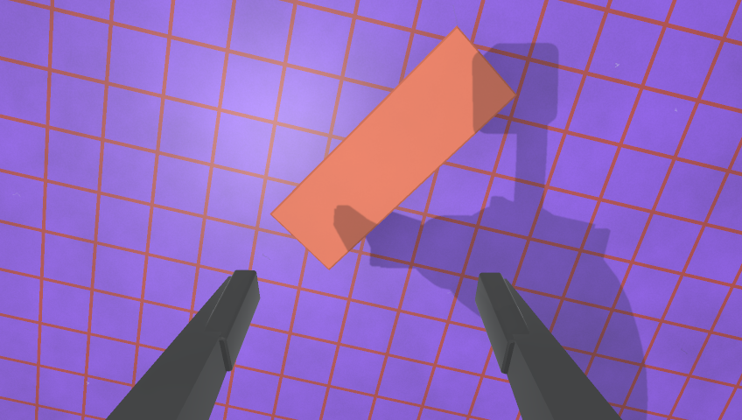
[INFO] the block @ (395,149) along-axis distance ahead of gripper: 8.9 cm
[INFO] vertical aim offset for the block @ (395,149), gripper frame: up 1.7 cm
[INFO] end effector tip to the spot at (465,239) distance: 12.6 cm
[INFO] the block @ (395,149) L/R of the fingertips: right
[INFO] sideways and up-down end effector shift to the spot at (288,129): left 4.6 cm and up 1.9 cm
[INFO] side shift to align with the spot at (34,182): left 20.1 cm
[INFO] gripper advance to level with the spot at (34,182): 11.7 cm
